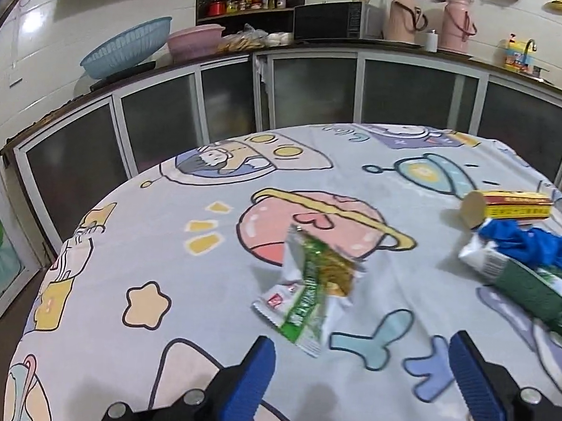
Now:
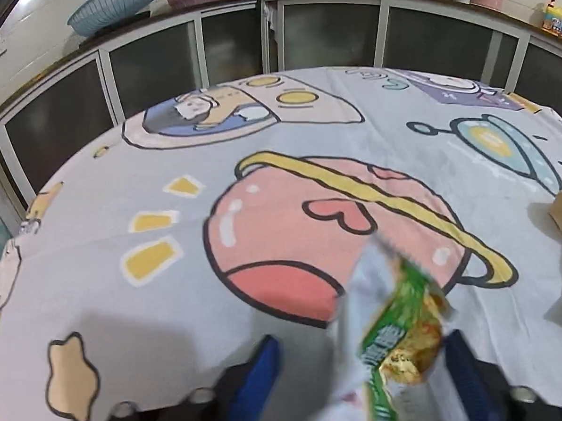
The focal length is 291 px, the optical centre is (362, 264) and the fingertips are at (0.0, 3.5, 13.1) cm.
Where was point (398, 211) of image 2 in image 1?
[347, 218]
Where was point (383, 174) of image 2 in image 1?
[341, 199]
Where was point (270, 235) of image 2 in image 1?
[275, 231]
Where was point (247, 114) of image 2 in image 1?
[254, 164]
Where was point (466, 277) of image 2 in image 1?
[382, 246]
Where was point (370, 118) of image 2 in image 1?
[337, 164]
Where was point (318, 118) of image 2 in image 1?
[302, 166]
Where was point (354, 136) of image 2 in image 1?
[325, 177]
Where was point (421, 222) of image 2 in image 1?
[360, 222]
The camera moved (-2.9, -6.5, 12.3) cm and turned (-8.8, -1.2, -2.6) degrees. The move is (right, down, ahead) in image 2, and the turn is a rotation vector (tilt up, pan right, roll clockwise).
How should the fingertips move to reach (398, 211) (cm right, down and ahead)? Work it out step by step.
In image 1: (347, 218)
Lens distortion: small
Corrected for the turn = (347, 218) rotated by (8.8, 1.2, 2.6) degrees = (356, 170)
Shift in x = 356 - 398 = -42 px
Pixels from centre = 356 - 362 = -6 px
Depth = (focal length · move right - pixels from centre · move ahead) / shift = (291 · (-2.9) - (-6) · 12.3) / (-42) = (-843.9 - (-73.8)) / (-42) = -770.1 / (-42) = 18.3 cm
Right of the camera = (x - centre x) · depth / focal length = (398 - 362) · 18.3 / 291 = 2.3 cm
Down from the camera = (y - centre y) · depth / focal length = (211 - 264) · 18.3 / 291 = -3.3 cm
From the fingertips = (right, down, depth) - fingertips = (2.3, -3.3, 18.3) - (0.0, 3.5, 13.1) = (2.3, -6.8, 5.2) cm
Would the fingertips close on that exact spot? no
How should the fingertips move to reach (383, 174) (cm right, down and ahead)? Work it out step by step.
In image 1: (341, 199)
Lens distortion: small
Corrected for the turn = (341, 199) rotated by (8.8, 1.2, 2.6) degrees = (350, 149)
Shift in x = 350 - 383 = -33 px
Pixels from centre = 350 - 362 = -12 px
Depth = (focal length · move right - pixels from centre · move ahead) / shift = (291 · (-2.9) - (-12) · 12.3) / (-33) = (-843.9 - (-147.6)) / (-33) = -696.3 / (-33) = 21.1 cm
Right of the camera ≈ 1.6 cm
Down from the camera ≈ -6.7 cm
From the fingertips = (right, down, depth) - fingertips = (1.6, -6.7, 21.1) - (0.0, 3.5, 13.1) = (1.6, -10.2, 8.0) cm
Would the fingertips close on that exact spot? no
